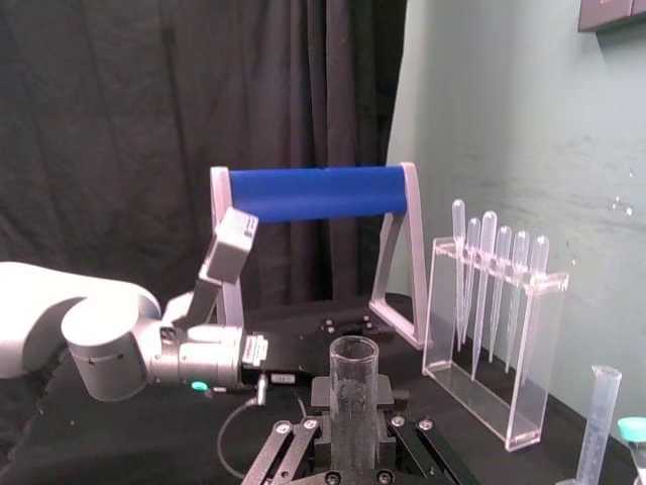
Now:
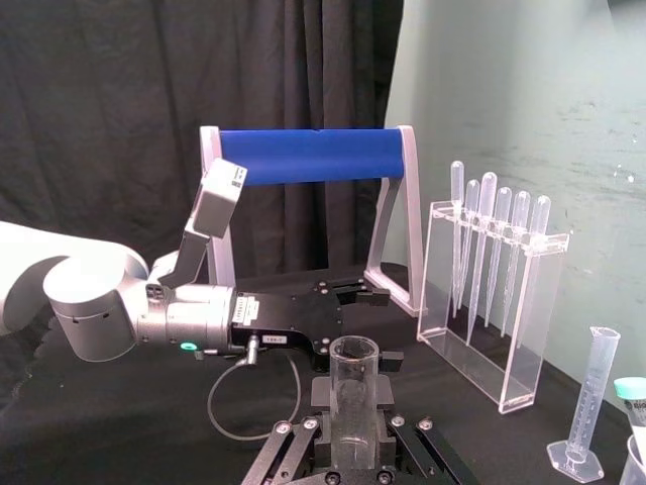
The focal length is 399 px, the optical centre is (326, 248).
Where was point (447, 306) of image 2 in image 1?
[452, 339]
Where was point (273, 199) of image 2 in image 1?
[278, 229]
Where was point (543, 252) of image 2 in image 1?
[543, 291]
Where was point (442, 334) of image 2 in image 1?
[447, 368]
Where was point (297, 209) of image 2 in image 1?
[302, 239]
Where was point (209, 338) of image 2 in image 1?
[219, 378]
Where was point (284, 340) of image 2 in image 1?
[292, 379]
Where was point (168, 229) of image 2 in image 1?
[175, 260]
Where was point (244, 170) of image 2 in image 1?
[256, 219]
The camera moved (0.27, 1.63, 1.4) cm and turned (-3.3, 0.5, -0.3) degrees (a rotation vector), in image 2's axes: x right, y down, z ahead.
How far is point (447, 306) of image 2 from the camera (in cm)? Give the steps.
Match in image 1: (452, 339)
Lens distortion: small
Without the rotation = (452, 339) rotated by (3.3, -0.5, 0.3) degrees = (446, 316)
Disparity in y = 316 - 306 = 10 px
Pixels from centre = 316 - 248 = 68 px
Depth = (focal length * move down - pixels from centre * move ahead) / disparity = (399 * 1.63 - 68 * 1.4) / 10 = (650.37 - 95.2) / 10 = 555.17 / 10 = 55.5 cm
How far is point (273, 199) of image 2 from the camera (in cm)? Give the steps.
Match in image 1: (278, 229)
Lens distortion: small
Without the rotation = (278, 229) rotated by (3.3, -0.5, 0.3) degrees = (274, 206)
Disparity in y = 206 - 199 = 7 px, too small to triangulate
Depth: about 107.1 cm
